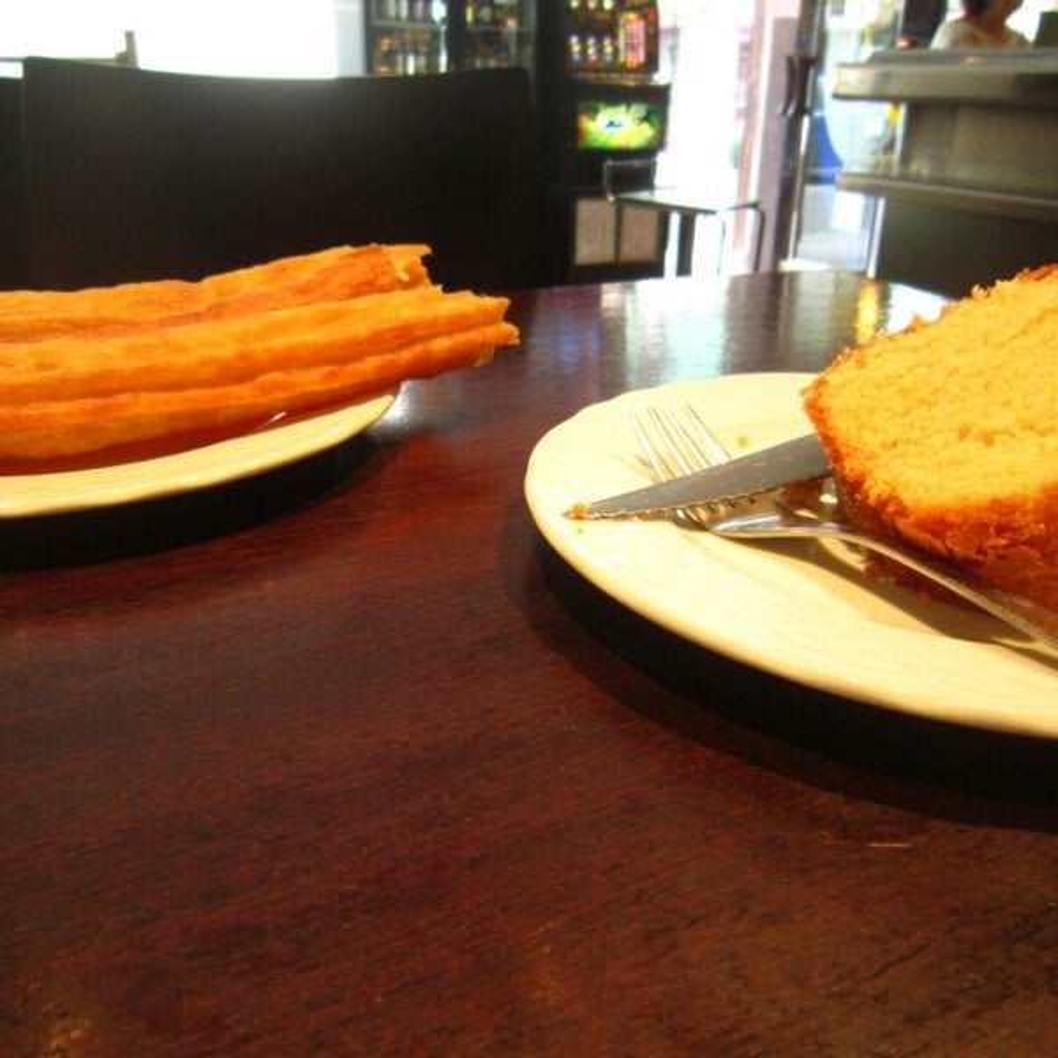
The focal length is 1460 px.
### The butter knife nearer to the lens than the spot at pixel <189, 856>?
nope

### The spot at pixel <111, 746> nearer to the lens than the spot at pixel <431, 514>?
yep

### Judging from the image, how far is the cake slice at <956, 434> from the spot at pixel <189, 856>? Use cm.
26.7 cm

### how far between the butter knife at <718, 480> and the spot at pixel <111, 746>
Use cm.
20.1 cm

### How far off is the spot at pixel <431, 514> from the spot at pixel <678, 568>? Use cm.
10.7 cm

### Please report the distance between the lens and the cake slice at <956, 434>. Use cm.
46.6 cm

